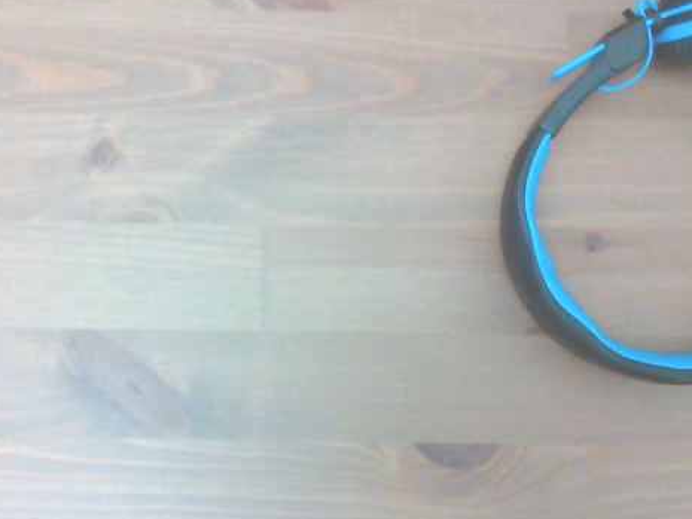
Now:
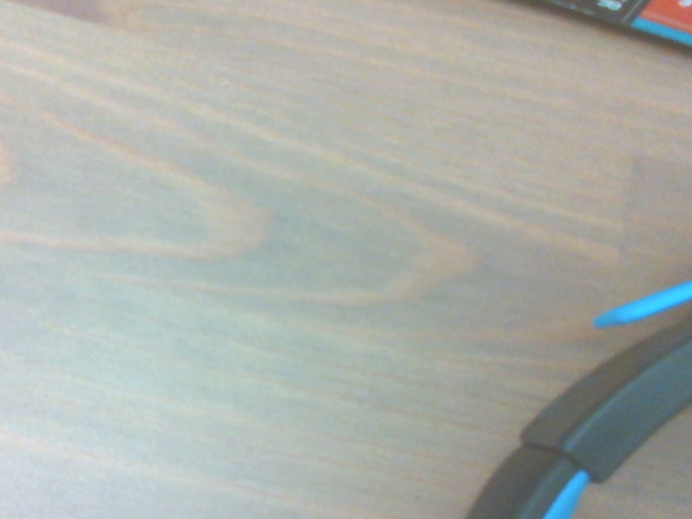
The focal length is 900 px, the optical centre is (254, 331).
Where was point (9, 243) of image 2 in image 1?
[317, 111]
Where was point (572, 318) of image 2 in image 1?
[553, 89]
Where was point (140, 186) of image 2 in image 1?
[363, 76]
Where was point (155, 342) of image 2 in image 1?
[384, 138]
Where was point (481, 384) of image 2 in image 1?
[521, 125]
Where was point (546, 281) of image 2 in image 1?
[540, 76]
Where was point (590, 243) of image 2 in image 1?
[555, 55]
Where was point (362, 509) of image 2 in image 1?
[482, 186]
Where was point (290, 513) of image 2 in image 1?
[454, 194]
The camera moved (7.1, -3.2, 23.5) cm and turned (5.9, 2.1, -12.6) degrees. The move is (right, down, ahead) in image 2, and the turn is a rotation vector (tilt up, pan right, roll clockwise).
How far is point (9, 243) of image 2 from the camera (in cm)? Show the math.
Same point in image 1: (317, 111)
Lens distortion: small
Without the rotation = (317, 111) rotated by (-5.9, -2.1, 12.6) degrees = (319, 222)
Parallax in x = 319 - 9 = 310 px
Pixels from centre = 319 - 254 = 65 px
Depth = (focal length * move right - pixels from centre * move ahead) / parallax = (900 * 7.1 - 65 * 23.5) / 310 = (6390 - 1527.5) / 310 = 4862.5 / 310 = 15.7 cm
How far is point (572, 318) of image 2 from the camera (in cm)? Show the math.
Same point in image 1: (553, 89)
Lens distortion: small
Without the rotation = (553, 89) rotated by (-5.9, -2.1, 12.6) degrees = (546, 252)
Parallax in y = 252 - 318 = -66 px
Pixels from centre = 252 - 331 = -79 px
Depth = (focal length * move down - pixels from centre * move ahead) / parallax = (900 * (-3.2) - (-79) * 23.5) / (-66) = (-2880 - (-1856.5)) / (-66) = -1023.5 / (-66) = 15.5 cm
